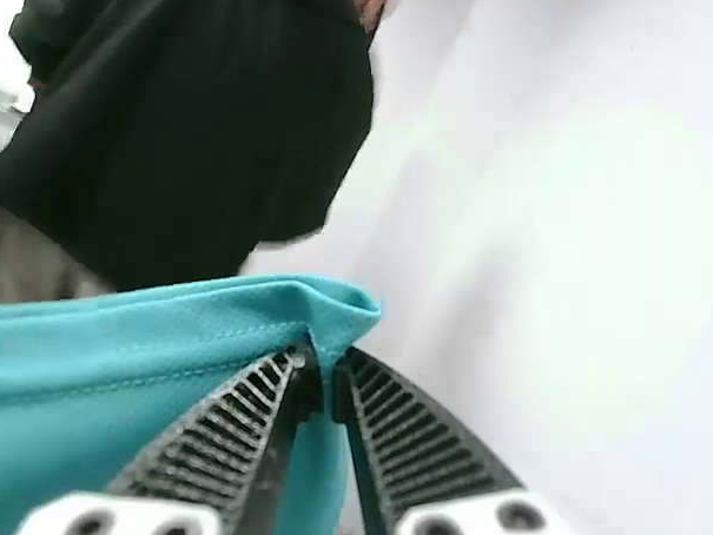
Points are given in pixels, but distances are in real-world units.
- distance the point at (x=209, y=523) to the point at (x=635, y=178): 79.0 centimeters.
- depth reading for the point at (x=209, y=523): 7.2 centimeters.
- estimated depth of the point at (x=635, y=178): 73.5 centimeters.
- the point at (x=644, y=481) distance from the point at (x=608, y=364): 14.1 centimeters.
- distance camera to the point at (x=481, y=244): 96.8 centimeters.
